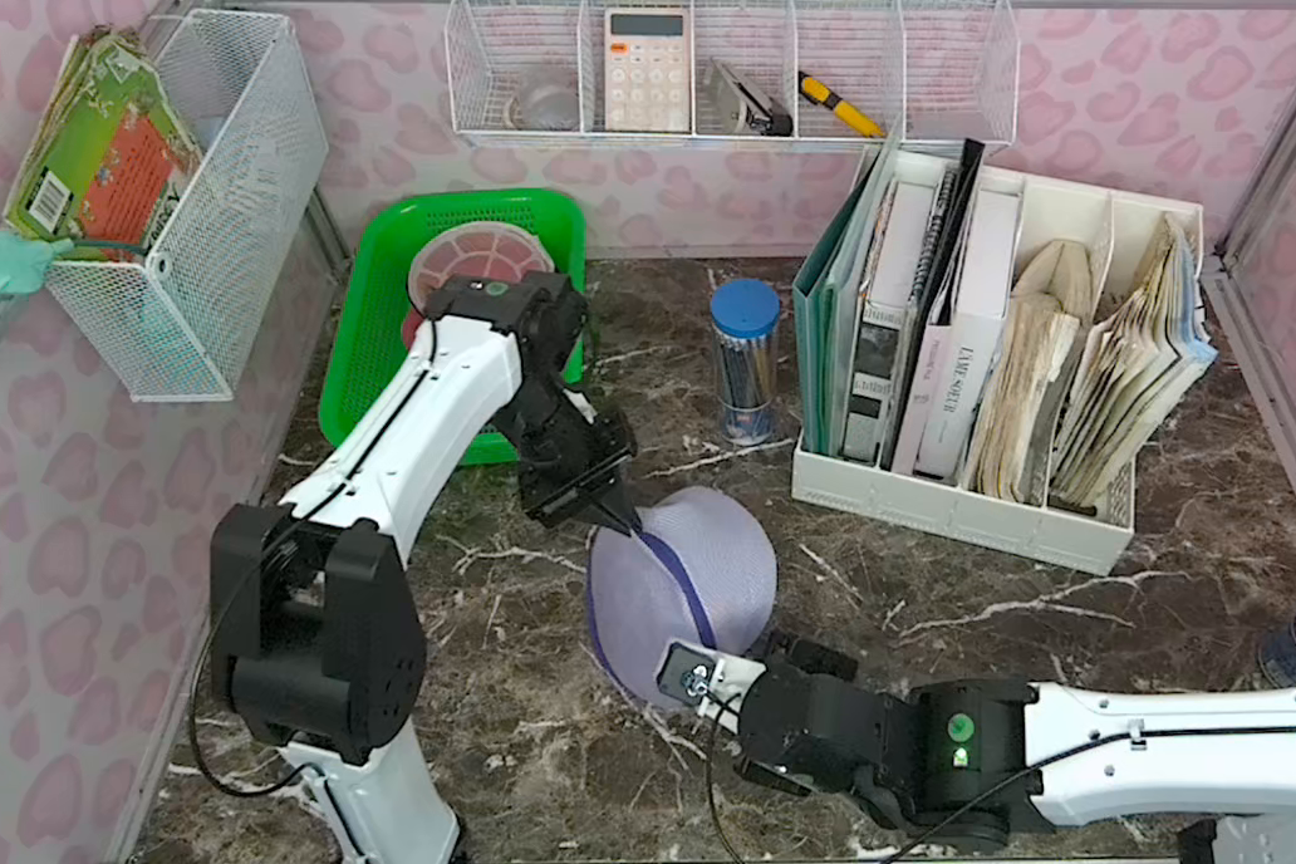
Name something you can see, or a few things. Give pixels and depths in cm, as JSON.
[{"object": "pink white book", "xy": [960, 357], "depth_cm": 85.6}, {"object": "green folder", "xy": [825, 280], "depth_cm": 76.6}, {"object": "blue lid pencil jar", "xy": [746, 312], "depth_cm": 90.4}, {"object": "beige paper stack", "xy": [1009, 457], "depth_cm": 89.4}, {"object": "white file organizer", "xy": [1005, 348], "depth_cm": 87.1}, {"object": "clear tape roll", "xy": [549, 107], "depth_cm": 95.3}]
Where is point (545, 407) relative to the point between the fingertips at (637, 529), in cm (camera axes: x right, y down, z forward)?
-5.8, -11.4, -10.4
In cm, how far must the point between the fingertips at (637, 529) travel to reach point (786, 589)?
20.1
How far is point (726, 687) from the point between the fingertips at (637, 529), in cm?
22.1
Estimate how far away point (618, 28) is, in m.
0.96
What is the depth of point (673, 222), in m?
1.23
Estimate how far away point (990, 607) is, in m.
0.93
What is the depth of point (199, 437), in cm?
99.5
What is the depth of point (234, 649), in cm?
48.6
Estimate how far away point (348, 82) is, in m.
1.08
